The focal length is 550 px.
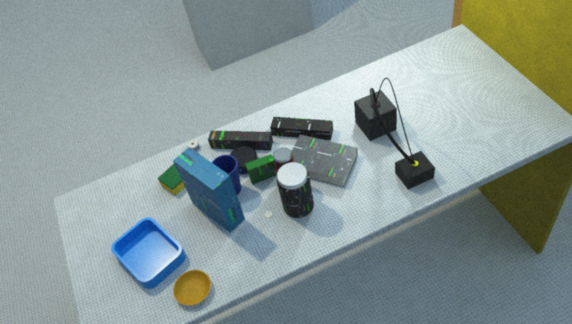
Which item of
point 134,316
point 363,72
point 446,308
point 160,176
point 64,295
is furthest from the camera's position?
point 64,295

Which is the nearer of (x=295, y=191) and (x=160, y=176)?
(x=295, y=191)

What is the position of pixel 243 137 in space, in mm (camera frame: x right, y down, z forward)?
(-128, -74, 1653)

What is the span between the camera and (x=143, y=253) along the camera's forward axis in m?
1.490

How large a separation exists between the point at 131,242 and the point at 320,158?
22.48 inches

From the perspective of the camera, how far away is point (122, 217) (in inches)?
62.29

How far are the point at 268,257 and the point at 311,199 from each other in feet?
0.626

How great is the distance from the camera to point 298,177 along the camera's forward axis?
1.400 metres

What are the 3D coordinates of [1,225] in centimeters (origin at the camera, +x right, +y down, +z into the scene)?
(-130.0, 28.8, 252.8)

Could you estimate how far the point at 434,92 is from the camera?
1720 mm

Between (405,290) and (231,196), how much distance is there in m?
0.955

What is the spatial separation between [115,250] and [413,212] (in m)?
0.796

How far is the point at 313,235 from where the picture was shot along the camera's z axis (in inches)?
57.27

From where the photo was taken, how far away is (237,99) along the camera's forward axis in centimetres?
283.5

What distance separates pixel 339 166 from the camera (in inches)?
60.80

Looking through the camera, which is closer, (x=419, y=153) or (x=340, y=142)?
(x=419, y=153)

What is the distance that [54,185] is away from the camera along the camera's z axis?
103.85 inches
